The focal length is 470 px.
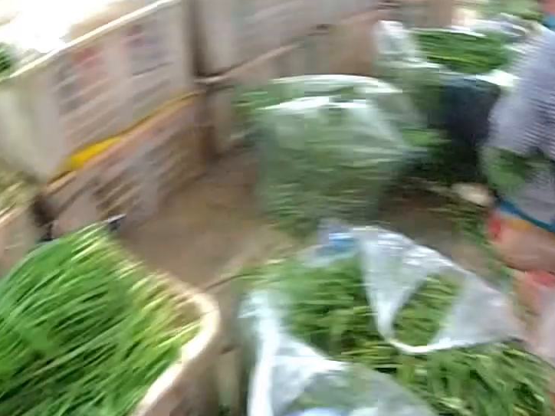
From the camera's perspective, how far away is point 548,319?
1.14 meters

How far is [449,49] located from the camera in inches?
64.59

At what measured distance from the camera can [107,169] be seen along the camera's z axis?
145.4 cm

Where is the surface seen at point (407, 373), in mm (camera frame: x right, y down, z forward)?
(212, 266, 713)

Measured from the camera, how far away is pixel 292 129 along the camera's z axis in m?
1.36

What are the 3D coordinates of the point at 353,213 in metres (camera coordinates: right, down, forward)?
(0.262, 0.018, 1.620)

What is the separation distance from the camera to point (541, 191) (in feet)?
3.89

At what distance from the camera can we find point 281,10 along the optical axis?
1.80 meters

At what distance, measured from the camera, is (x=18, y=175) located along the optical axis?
127.0 cm

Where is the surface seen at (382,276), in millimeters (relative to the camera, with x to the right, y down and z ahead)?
(185, 118, 807)

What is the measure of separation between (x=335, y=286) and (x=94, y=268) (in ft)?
1.52

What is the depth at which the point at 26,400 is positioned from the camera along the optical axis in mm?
661

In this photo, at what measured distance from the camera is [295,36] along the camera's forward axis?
187.8cm

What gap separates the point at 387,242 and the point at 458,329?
0.686 feet
